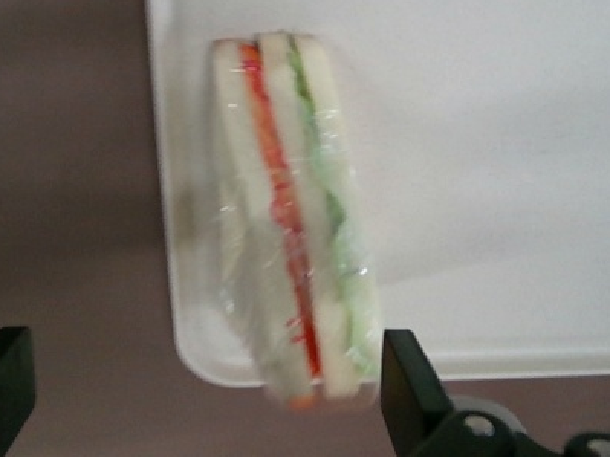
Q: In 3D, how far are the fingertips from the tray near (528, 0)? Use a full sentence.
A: Measured from the fingertips, the tray near (528, 0) is 206 mm away.
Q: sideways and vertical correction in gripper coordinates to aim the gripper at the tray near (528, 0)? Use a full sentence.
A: In the tool frame, pointing the fingers straight at the tray near (528, 0) calls for a shift of 135 mm to the right and 100 mm up.
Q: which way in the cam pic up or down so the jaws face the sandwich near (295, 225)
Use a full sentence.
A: For the fingers to point right at the sandwich near (295, 225), the wrist-cam view says move up.
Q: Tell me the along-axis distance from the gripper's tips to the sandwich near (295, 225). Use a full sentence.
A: The forward distance from the fingertips along the gripper's axis to the sandwich near (295, 225) is 67 mm.
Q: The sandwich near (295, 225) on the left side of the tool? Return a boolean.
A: False
